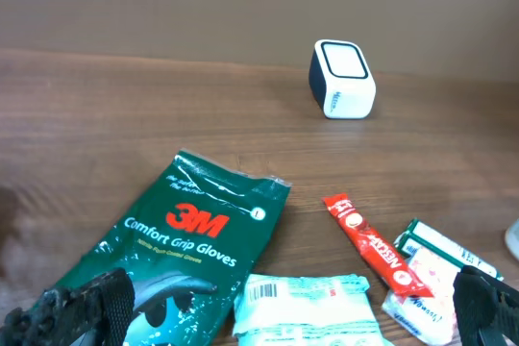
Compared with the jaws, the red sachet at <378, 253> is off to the right.
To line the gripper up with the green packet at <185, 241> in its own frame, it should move 9.6 cm left and 10.2 cm down.
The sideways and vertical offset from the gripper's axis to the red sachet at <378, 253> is 8.0 cm right and 12.9 cm down.
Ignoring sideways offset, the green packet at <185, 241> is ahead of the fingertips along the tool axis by 14.9 cm.
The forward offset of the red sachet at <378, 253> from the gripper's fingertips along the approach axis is 16.6 cm.
